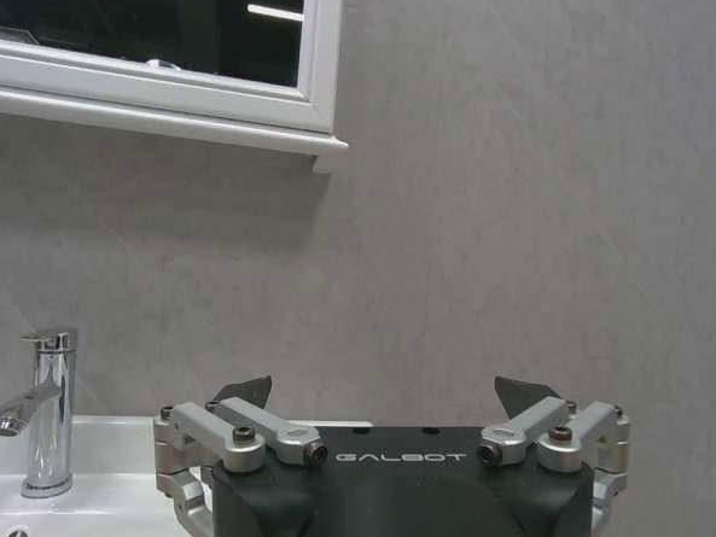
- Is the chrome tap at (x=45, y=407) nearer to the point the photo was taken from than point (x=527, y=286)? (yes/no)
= Yes.
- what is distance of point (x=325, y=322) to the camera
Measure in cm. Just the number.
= 69.8
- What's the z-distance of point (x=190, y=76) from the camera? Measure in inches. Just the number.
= 22.2
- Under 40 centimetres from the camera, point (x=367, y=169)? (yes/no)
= No.
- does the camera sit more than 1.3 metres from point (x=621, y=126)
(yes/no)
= No.
